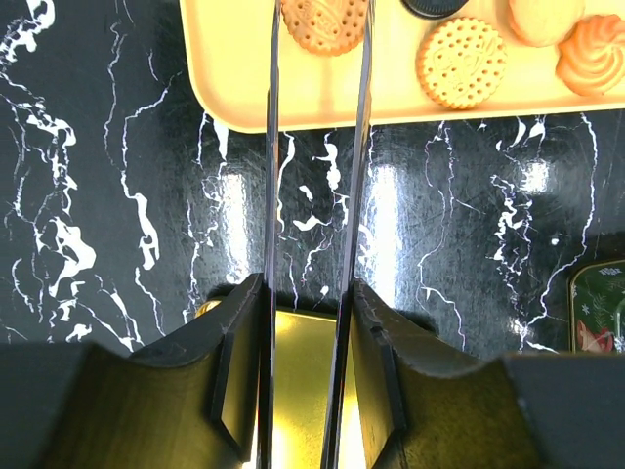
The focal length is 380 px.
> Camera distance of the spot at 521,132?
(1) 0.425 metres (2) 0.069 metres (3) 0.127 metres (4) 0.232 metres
4
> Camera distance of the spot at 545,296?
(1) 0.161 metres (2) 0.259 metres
2
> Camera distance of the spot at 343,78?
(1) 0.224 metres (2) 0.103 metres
1
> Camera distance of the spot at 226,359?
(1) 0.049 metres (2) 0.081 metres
2
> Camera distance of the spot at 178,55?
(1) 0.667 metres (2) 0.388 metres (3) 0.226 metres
3
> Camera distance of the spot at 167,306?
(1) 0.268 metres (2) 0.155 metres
1
